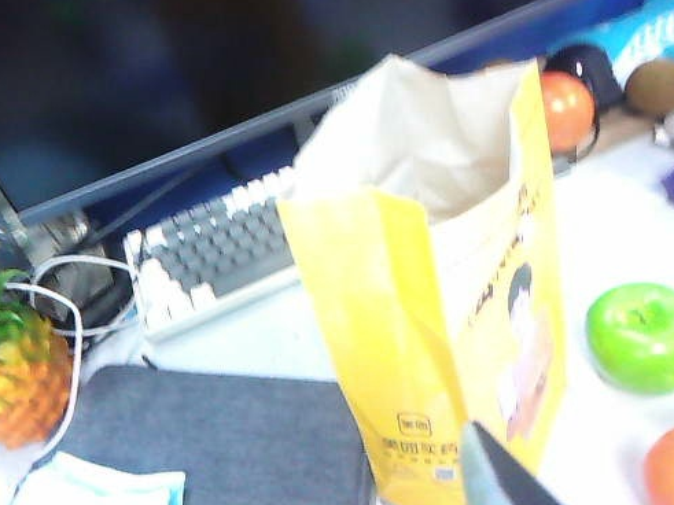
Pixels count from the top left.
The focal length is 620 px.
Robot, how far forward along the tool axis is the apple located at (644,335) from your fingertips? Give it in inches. 10.5 inches
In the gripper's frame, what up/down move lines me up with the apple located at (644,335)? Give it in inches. 8.9 inches down
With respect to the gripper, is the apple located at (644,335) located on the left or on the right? Right
